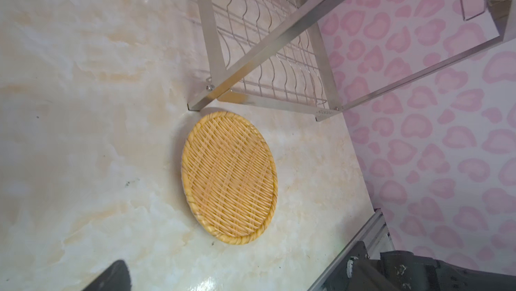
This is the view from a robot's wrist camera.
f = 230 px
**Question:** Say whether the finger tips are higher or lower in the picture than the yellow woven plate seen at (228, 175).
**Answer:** Lower.

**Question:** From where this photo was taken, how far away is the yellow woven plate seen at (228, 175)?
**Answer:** About 33.9 centimeters.

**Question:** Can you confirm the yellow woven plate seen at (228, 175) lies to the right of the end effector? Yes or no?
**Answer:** No.

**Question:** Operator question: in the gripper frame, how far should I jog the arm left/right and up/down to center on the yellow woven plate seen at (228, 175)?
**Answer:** 1.5 centimeters left and 10.8 centimeters down.

